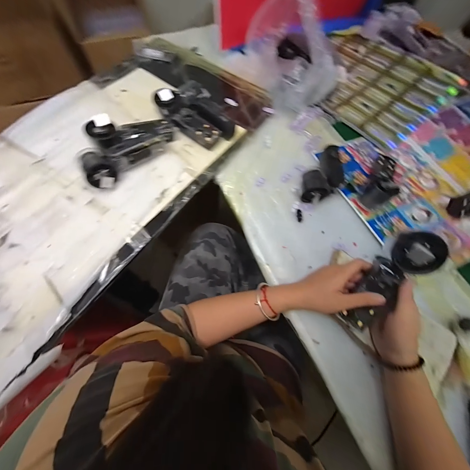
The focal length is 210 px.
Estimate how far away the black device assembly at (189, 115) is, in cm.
47.8
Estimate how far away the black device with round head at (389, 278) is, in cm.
30.3
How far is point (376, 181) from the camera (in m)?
0.430
